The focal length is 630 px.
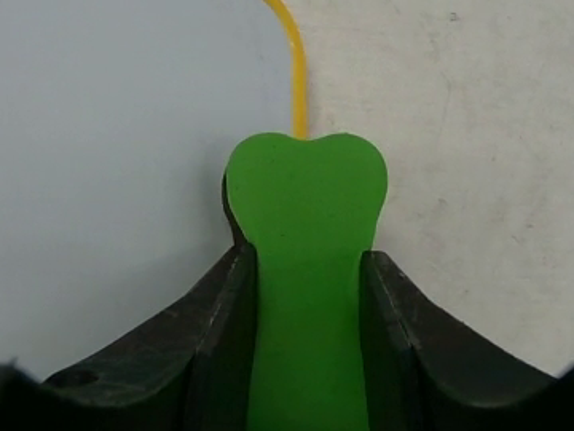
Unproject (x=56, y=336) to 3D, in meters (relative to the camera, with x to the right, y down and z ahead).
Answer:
(-0.067, 0.035, 0.187)

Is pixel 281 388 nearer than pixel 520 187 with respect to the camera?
Yes

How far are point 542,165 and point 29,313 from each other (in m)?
0.177

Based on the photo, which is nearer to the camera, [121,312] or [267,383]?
[267,383]

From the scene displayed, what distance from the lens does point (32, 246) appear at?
19.4 centimetres

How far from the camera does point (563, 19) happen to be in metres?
0.241

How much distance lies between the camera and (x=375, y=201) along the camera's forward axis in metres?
0.143

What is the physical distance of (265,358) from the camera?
0.451ft

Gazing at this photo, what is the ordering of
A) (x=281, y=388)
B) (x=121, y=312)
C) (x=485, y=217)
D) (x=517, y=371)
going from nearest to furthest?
(x=517, y=371) → (x=281, y=388) → (x=121, y=312) → (x=485, y=217)

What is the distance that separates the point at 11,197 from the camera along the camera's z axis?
198mm

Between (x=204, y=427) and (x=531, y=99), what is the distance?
19.5 centimetres

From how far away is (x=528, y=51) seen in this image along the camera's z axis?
23.5 centimetres

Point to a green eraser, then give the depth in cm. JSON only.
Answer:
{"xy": [302, 197], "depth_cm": 14.1}

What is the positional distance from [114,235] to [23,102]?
5.6 cm

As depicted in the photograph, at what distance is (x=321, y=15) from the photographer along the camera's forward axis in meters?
0.230

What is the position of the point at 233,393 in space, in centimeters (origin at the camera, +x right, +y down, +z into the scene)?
(-0.9, 2.9, 10.4)

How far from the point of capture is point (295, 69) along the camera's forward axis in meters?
0.220

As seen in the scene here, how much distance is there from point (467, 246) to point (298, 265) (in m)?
0.090
